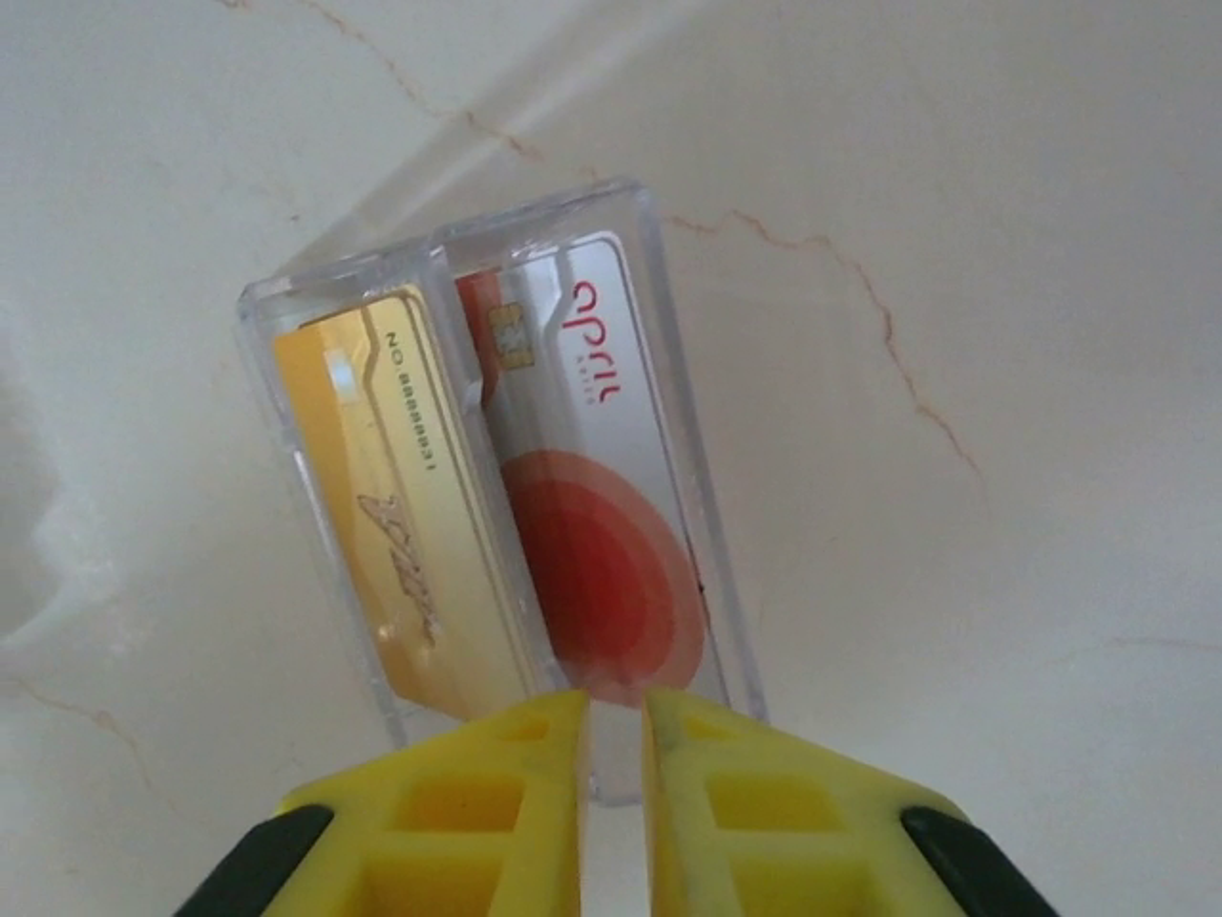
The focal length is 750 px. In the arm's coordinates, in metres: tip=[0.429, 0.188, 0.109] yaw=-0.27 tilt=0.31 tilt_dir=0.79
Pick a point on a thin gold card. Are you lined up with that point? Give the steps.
Thin gold card: pixel (411, 516)
Spot straight below the gripper: (580, 601)
Gap right in the picture ≈ -0.030 m
Gap up in the picture ≈ 0.014 m
Picture right, in the arm's axes = (cos(yaw), sin(yaw)) = (cos(-0.27), sin(-0.27)) = (0.964, -0.267)
Picture up, in the arm's axes = (-sin(yaw), cos(yaw)) = (0.267, 0.964)
Move = gap right · picture right + gap up · picture up = -0.030 · (0.964, -0.267) + 0.014 · (0.267, 0.964) = (-0.025, 0.022) m
Target = tip + move = (0.429, 0.188) + (-0.025, 0.022) = (0.404, 0.210) m
Distance to move = √((-0.025)² + 0.022²) = 0.033 m
Lined up (within 0.02 m)? 0.033 ≥ 0.02, so no
